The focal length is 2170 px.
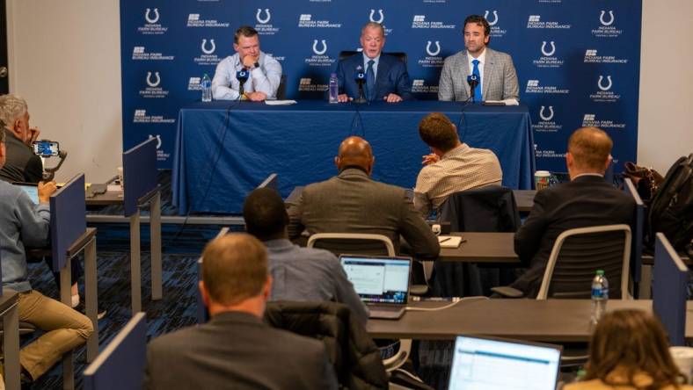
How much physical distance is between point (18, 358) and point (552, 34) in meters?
12.1

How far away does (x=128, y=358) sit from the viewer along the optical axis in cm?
654

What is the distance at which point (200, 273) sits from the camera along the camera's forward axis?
270 inches

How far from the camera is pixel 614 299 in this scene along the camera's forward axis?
28.5 feet

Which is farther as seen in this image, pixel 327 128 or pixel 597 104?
pixel 597 104

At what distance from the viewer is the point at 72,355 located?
423 inches

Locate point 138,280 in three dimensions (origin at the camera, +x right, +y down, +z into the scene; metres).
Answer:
(-1.29, 0.53, 13.46)

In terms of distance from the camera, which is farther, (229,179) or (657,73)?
(657,73)

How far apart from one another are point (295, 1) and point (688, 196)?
10929mm

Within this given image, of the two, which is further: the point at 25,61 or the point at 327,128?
the point at 25,61

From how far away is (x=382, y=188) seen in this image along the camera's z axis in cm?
973

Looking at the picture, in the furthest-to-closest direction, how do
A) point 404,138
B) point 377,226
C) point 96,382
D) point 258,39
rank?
point 258,39
point 404,138
point 377,226
point 96,382

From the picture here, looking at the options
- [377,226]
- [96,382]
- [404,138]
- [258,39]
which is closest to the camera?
[96,382]

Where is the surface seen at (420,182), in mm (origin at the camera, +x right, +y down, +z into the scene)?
(403, -69, 11766)

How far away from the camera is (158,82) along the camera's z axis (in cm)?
2134

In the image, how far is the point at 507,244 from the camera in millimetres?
10484

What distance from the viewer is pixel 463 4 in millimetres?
20719

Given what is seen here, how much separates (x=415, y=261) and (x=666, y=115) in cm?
1037

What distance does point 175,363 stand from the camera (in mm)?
5227

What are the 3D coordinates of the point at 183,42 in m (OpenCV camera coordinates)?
(-1.60, -1.49, 21.20)

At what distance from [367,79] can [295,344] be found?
1363 centimetres

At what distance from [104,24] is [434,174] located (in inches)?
406

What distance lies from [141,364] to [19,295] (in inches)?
129
